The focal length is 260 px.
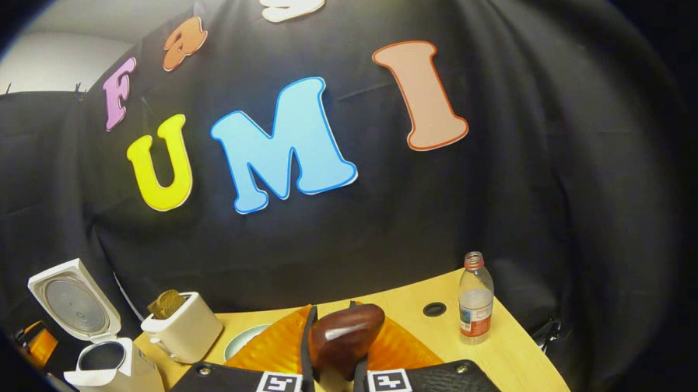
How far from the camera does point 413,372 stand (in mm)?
62

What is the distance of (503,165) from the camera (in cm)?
53.4

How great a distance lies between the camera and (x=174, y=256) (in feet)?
2.242

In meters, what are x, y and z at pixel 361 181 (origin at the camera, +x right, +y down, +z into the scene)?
(0.029, -0.038, 0.582)

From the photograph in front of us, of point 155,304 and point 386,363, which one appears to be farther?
point 155,304

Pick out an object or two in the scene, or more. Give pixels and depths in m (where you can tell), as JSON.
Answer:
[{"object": "bottle", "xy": [475, 298], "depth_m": 0.332}, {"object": "wooden spoon", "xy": [345, 340], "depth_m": 0.078}, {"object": "cooker", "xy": [103, 370]}, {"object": "wooden table", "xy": [517, 374]}]

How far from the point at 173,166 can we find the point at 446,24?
92.2cm

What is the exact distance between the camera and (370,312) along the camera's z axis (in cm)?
9.2

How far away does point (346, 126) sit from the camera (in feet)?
1.829

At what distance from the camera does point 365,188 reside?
0.586m

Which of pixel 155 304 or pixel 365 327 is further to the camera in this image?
pixel 155 304

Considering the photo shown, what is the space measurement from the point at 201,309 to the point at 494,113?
3.220ft

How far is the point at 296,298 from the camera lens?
0.679 meters

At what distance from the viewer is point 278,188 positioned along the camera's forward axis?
609 mm

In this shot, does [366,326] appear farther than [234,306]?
No

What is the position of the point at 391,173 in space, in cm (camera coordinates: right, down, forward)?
(10.0, -6.0, 57.1)

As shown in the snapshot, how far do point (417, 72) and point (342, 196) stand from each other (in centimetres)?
38.6

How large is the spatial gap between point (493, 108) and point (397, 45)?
292mm
